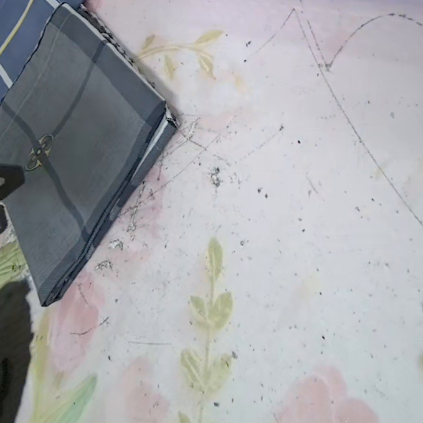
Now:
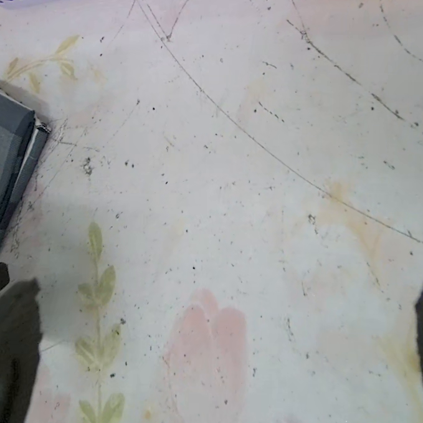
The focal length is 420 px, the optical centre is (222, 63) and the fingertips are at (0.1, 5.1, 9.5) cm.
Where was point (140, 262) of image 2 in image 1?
[262, 303]
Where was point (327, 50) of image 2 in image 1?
out of view
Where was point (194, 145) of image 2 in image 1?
[342, 201]
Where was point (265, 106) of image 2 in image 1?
out of view
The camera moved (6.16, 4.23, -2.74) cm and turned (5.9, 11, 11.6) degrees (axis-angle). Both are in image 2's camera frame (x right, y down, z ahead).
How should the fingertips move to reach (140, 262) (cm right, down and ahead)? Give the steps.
Match in image 1: (262, 303)
Lens distortion: small
With the camera's turn undone = (262, 303) rotated by (-5.9, -11, -11.6) degrees = (236, 355)
Shift in x = 236 - 140 = 96 px
Pixels from centre = 236 - 222 = 14 px
Depth = (focal length · move right - pixels from centre · move ahead) / shift = (420 · 6.16 - 14 · (-2.74)) / 96 = (2587.2 - (-38.36)) / 96 = 2625.56 / 96 = 27.3 cm
Right of the camera ≈ -5.3 cm
Down from the camera ≈ 12.2 cm
From the fingertips = (right, down, depth) - fingertips = (-5.3, 12.2, 27.3) - (0.1, 5.1, 9.5) = (-5.4, 7.1, 17.8) cm
Between the fingers? no
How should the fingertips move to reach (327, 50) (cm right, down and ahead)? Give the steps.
Match in image 1: out of view, so can't triangulate
Depth by eye ≈ 26.2 cm
Right of the camera = (x - centre x) · depth / focal length = (327 - 222) · 26.2 / 420 = 6.5 cm
Down from the camera = (y - centre y) · depth / focal length = (50 - 63) · 26.2 / 420 = -0.8 cm
From the fingertips = (right, down, depth) - fingertips = (6.5, -0.8, 26.2) - (0.1, 5.1, 9.5) = (6.4, -5.9, 16.7) cm
Between the fingers? no
